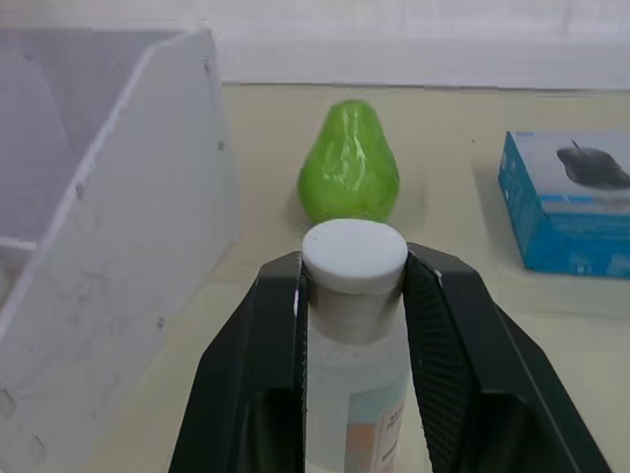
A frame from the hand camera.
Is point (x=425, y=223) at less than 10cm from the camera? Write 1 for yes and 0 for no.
0
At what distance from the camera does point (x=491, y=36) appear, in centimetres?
Somewhere near 59.1cm.
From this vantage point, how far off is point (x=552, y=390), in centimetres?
Point (x=552, y=390) sits about 6.2cm away.
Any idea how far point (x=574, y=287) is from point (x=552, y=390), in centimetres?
Around 22.9cm.
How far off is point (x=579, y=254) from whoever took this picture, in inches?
Roughly 10.1in.
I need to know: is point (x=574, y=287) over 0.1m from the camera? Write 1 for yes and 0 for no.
1
